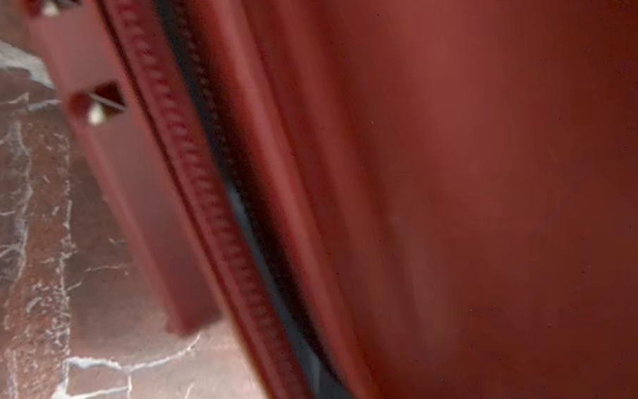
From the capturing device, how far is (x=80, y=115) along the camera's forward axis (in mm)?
87

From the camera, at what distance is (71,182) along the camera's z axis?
17.4 cm

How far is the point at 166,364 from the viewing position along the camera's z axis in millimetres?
182

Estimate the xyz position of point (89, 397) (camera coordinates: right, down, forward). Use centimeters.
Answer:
(-7.7, 6.4, 17.4)

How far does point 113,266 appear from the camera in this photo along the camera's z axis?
0.581 ft

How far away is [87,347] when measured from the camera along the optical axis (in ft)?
0.572

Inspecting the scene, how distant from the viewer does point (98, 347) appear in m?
0.175

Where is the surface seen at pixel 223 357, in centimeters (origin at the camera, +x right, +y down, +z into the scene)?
(-3.5, 5.7, 18.9)

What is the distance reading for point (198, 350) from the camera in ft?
0.610

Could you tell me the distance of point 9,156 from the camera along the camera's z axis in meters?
0.168

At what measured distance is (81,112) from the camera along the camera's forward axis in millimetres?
87

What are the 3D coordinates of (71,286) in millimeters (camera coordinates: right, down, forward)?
(-81, 28, 173)
